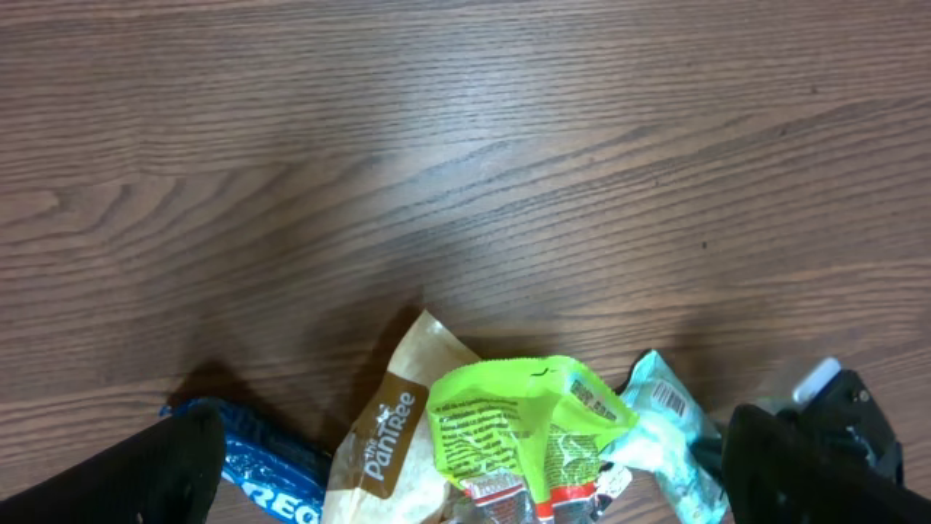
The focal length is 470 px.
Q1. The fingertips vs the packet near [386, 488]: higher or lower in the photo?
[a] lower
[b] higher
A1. [b] higher

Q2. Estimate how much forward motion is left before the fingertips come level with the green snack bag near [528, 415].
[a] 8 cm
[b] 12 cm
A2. [b] 12 cm

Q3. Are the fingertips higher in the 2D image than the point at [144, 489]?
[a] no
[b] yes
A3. [b] yes

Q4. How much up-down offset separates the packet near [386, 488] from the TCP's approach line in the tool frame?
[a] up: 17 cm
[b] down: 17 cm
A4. [b] down: 17 cm

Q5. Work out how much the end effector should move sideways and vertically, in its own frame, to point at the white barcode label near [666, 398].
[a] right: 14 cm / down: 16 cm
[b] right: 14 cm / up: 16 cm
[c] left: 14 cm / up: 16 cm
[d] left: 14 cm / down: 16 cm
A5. [a] right: 14 cm / down: 16 cm

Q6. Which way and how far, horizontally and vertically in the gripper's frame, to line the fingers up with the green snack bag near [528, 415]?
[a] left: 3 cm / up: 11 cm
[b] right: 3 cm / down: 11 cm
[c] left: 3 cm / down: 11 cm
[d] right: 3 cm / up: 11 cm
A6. [b] right: 3 cm / down: 11 cm

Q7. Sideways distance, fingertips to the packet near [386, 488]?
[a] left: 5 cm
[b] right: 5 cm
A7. [a] left: 5 cm

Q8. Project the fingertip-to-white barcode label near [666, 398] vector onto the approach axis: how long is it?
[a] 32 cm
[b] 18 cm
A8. [b] 18 cm

